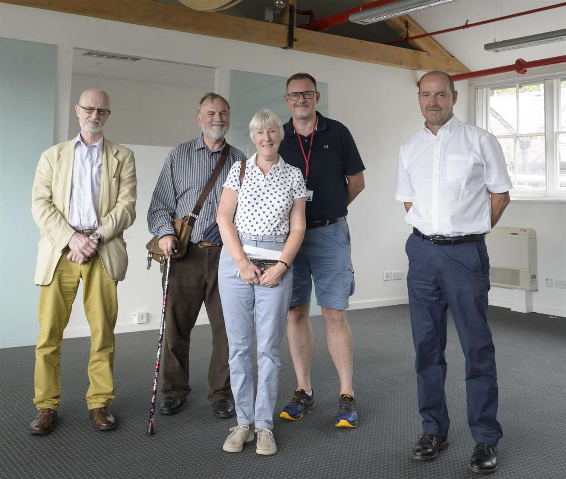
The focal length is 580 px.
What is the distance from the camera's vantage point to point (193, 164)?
3.42 metres

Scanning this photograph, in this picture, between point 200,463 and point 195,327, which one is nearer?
point 200,463

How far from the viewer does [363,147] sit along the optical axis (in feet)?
23.6

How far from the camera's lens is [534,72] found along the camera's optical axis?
7.20 m

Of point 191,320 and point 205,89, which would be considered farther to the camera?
point 205,89

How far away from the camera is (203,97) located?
3.42 m

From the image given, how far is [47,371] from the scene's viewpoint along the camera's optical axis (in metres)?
3.12

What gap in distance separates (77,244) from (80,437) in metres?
1.01

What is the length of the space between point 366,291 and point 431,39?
3.32 meters

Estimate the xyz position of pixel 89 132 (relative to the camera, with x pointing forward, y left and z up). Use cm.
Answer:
(314, 104, 57)

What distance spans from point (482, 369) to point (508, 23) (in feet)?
16.8

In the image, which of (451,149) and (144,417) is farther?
(144,417)

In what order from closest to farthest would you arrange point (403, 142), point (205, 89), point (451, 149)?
point (451, 149), point (205, 89), point (403, 142)

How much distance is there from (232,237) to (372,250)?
4702mm

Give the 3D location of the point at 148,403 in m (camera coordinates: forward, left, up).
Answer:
(3.61, 0.83, -1.01)

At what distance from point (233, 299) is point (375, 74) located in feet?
16.9

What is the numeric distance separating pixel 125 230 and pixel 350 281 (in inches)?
122

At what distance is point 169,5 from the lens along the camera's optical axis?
554cm

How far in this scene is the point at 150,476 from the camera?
264cm

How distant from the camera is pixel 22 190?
16.4ft

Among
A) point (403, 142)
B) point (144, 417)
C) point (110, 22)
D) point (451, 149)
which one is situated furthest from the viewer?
point (403, 142)

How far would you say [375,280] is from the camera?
736 cm

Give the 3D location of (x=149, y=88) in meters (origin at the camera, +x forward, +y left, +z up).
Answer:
(6.81, 1.56, 1.77)
